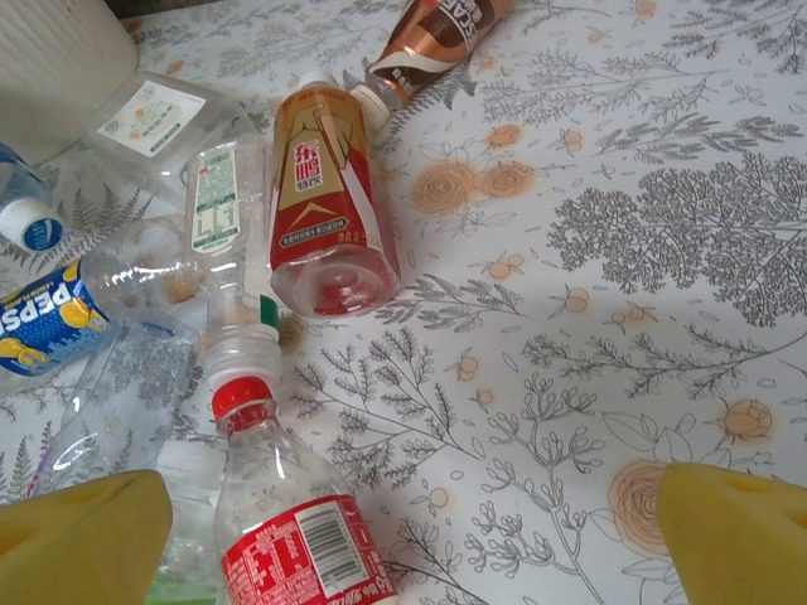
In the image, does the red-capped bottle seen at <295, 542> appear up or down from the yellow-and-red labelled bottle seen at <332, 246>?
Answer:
down
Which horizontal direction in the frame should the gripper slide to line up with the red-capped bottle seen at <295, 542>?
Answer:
left
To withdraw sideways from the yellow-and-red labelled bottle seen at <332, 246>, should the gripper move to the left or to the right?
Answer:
right
